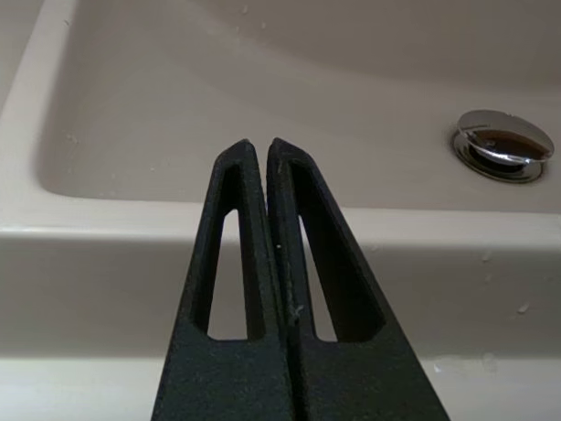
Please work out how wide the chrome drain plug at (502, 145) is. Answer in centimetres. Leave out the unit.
6.4

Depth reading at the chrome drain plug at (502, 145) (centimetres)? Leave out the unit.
42.9

